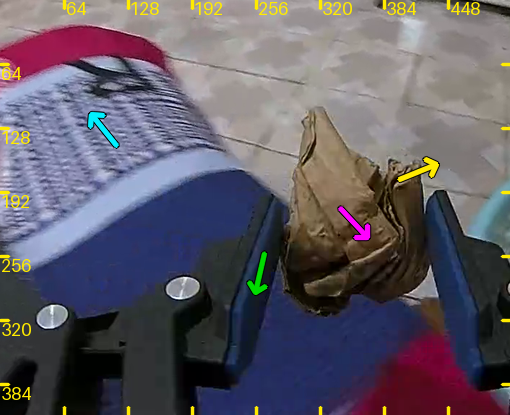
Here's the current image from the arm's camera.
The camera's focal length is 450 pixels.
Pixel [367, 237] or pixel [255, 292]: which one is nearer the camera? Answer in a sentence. The closer one is pixel [255, 292].
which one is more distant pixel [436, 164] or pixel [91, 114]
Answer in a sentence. I think pixel [436, 164].
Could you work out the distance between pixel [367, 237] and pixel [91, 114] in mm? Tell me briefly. About 287 millimeters, straight-line.
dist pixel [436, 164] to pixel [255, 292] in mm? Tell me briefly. Roughly 992 millimeters in a straight line.
